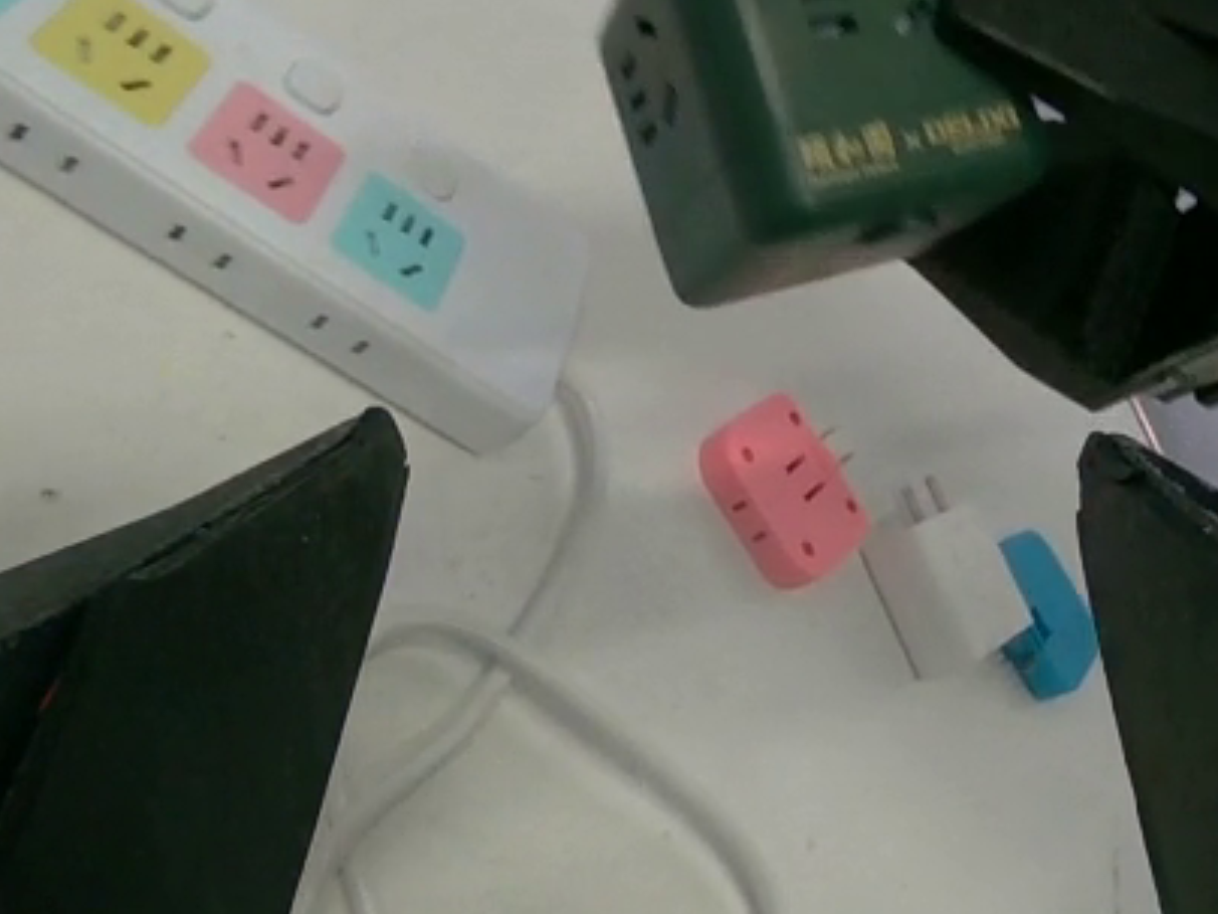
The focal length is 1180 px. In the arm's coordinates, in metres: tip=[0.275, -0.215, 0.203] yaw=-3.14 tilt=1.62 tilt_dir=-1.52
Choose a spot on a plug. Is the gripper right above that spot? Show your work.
Plug: pixel (803, 79)
Spot straight below the gripper: (127, 824)
Gap right in the picture ≈ -0.005 m (measured parallel to the ground, though from here the point appears right of the landing spot)
Gap up in the picture ≈ 0.058 m
Picture right, in the arm's axes = (cos(yaw), sin(yaw)) = (cos(-3.14), sin(-3.14)) = (-1.000, -0.002)
Picture up, in the arm's axes = (-sin(yaw), cos(yaw)) = (0.002, -1.000)
Move = gap right · picture right + gap up · picture up = -0.005 · (-1.000, -0.002) + 0.058 · (0.002, -1.000) = (0.005, -0.058) m
New position = tip + move = (0.275, -0.215) + (0.005, -0.058) = (0.280, -0.273) m
Distance to move = √(0.005² + (-0.058)²) = 0.058 m
Lined up (within 0.02 m)? 0.058 ≥ 0.02, so no
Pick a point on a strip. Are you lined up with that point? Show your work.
Strip: pixel (155, 95)
Spot straight below the gripper: (127, 824)
Gap right in the picture ≈ -0.069 m (measured parallel to the ground, though from here the point appears right of the landing spot)
Gap up in the picture ≈ 0.155 m
Picture right, in the arm's axes = (cos(yaw), sin(yaw)) = (cos(-3.14), sin(-3.14)) = (-1.000, -0.002)
Picture up, in the arm's axes = (-sin(yaw), cos(yaw)) = (0.002, -1.000)
Move = gap right · picture right + gap up · picture up = -0.069 · (-1.000, -0.002) + 0.155 · (0.002, -1.000) = (0.069, -0.155) m
New position = tip + move = (0.275, -0.215) + (0.069, -0.155) = (0.344, -0.370) m
Distance to move = √(0.069² + (-0.155)²) = 0.170 m
Lined up (within 0.02 m)? 0.170 ≥ 0.02, so no
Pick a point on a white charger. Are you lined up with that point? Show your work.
White charger: pixel (945, 598)
Spot straight below the gripper: (127, 824)
Gap right in the picture ≈ 0.245 m
Gap up in the picture ≈ 0.142 m
Picture right, in the arm's axes = (cos(yaw), sin(yaw)) = (cos(-3.14), sin(-3.14)) = (-1.000, -0.002)
Picture up, in the arm's axes = (-sin(yaw), cos(yaw)) = (0.002, -1.000)
Move = gap right · picture right + gap up · picture up = 0.245 · (-1.000, -0.002) + 0.142 · (0.002, -1.000) = (-0.245, -0.142) m
New position = tip + move = (0.275, -0.215) + (-0.245, -0.142) = (0.030, -0.357) m
Distance to move = √((-0.245)² + (-0.142)²) = 0.283 m
Lined up (within 0.02 m)? 0.283 ≥ 0.02, so no
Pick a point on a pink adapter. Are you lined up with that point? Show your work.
Pink adapter: pixel (788, 487)
Spot straight below the gripper: (127, 824)
Gap right in the picture ≈ 0.172 m
Gap up in the picture ≈ 0.162 m
Picture right, in the arm's axes = (cos(yaw), sin(yaw)) = (cos(-3.14), sin(-3.14)) = (-1.000, -0.002)
Picture up, in the arm's axes = (-sin(yaw), cos(yaw)) = (0.002, -1.000)
Move = gap right · picture right + gap up · picture up = 0.172 · (-1.000, -0.002) + 0.162 · (0.002, -1.000) = (-0.172, -0.162) m
New position = tip + move = (0.275, -0.215) + (-0.172, -0.162) = (0.103, -0.377) m
Distance to move = √((-0.172)² + (-0.162)²) = 0.236 m
Lined up (within 0.02 m)? 0.236 ≥ 0.02, so no
